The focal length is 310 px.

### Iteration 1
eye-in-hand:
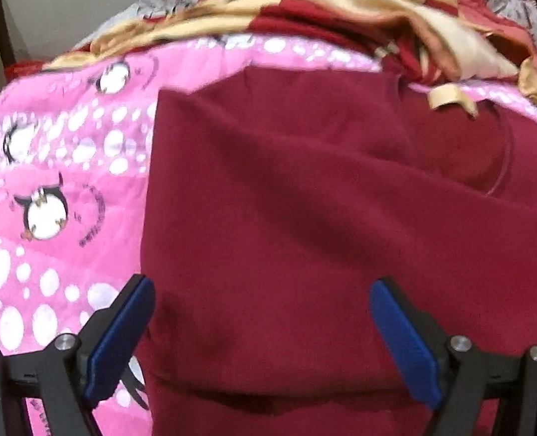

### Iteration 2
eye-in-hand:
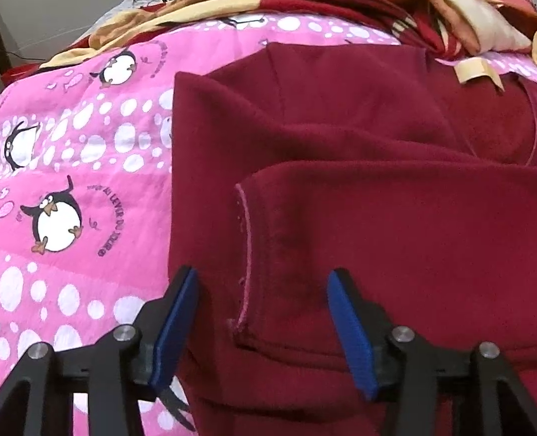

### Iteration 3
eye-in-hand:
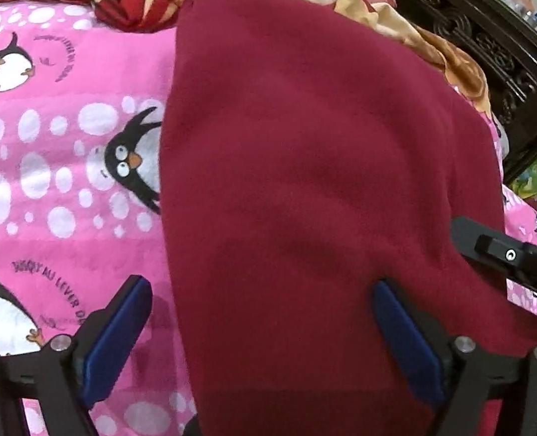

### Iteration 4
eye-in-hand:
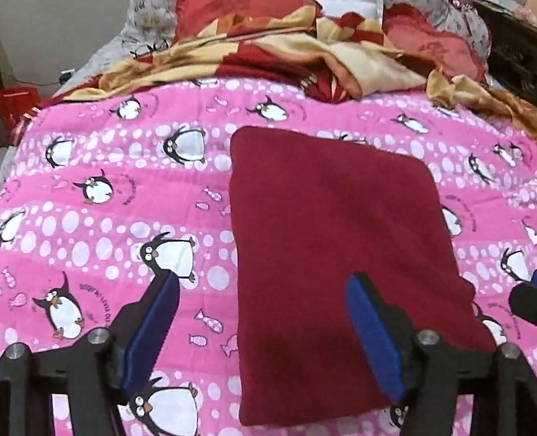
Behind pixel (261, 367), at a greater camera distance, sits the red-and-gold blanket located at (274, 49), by 0.27 m.
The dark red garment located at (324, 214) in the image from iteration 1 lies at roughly 0.15 m from the camera.
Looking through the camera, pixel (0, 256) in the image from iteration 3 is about 0.10 m away.
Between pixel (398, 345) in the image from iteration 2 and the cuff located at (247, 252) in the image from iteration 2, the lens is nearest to pixel (398, 345) in the image from iteration 2.
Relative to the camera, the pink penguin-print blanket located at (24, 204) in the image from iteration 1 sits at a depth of 0.16 m.
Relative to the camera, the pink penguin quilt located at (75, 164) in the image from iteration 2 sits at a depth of 0.17 m.
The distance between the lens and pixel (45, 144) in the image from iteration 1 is 0.20 m.
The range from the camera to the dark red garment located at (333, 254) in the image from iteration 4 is 0.21 m.
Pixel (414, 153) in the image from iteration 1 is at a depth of 0.18 m.
